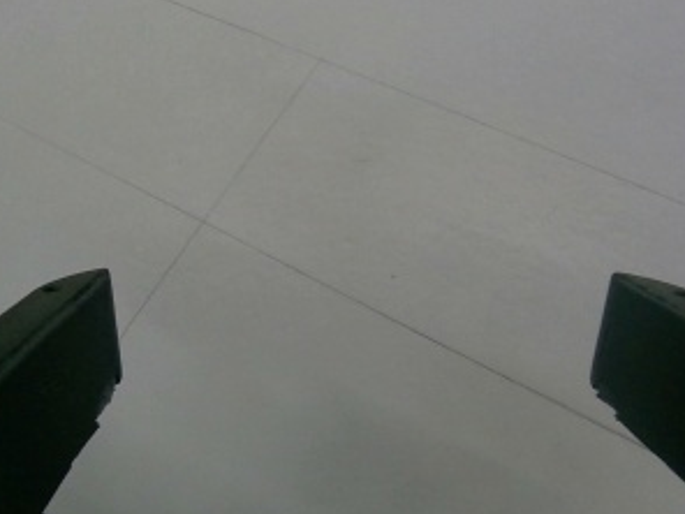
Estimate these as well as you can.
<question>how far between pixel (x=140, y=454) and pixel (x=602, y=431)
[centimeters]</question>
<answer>Around 14.9 centimeters, point to point.</answer>
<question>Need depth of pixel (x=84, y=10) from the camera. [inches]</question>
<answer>9.3 inches, roughly.</answer>
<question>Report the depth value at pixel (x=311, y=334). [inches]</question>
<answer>Somewhere near 6.9 inches.</answer>
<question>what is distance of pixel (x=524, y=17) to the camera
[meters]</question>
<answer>Around 0.238 meters.</answer>
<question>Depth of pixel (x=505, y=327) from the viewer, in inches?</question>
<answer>About 7.0 inches.</answer>
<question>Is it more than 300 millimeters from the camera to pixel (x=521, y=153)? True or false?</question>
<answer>false</answer>
